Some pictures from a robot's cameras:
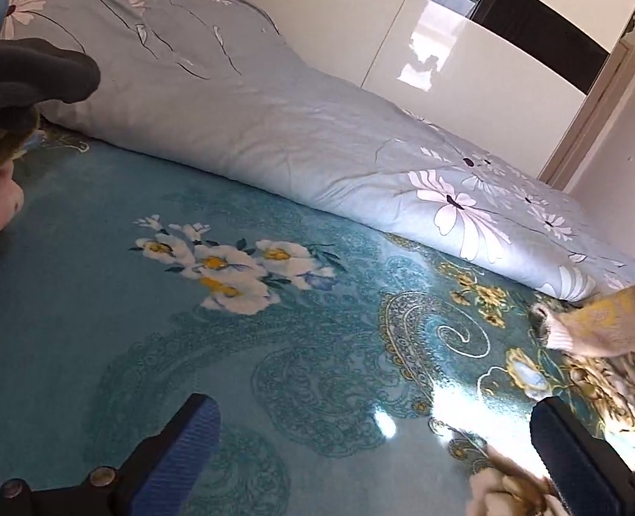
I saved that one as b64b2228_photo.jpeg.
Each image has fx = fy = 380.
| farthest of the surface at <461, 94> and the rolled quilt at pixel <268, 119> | The surface at <461, 94> |
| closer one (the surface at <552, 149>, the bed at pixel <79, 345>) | The bed at pixel <79, 345> |
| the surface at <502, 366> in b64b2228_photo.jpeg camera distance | 39.1 cm |
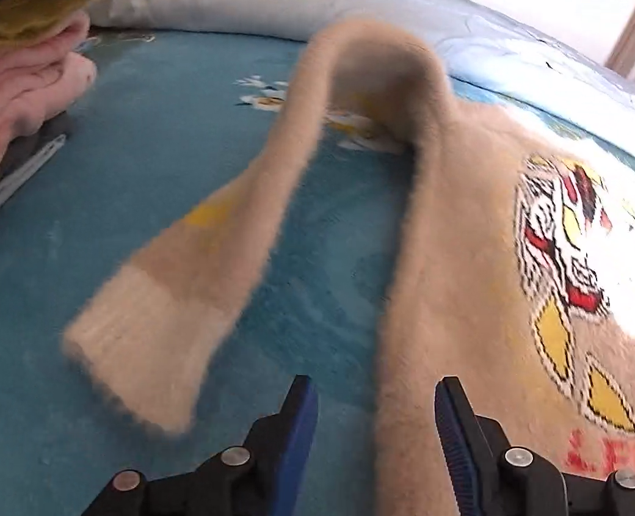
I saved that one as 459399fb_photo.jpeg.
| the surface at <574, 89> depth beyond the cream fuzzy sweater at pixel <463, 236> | 21.5 cm |
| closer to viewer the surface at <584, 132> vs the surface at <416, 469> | The surface at <416, 469> |
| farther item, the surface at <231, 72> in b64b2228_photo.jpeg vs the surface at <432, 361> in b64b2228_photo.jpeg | The surface at <231, 72> in b64b2228_photo.jpeg |
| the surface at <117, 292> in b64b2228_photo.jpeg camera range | 31.2 cm |
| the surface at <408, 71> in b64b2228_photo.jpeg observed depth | 153.8 cm |
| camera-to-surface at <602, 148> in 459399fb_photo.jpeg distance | 41.6 cm |
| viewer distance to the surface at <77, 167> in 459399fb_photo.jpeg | 22.7 cm |
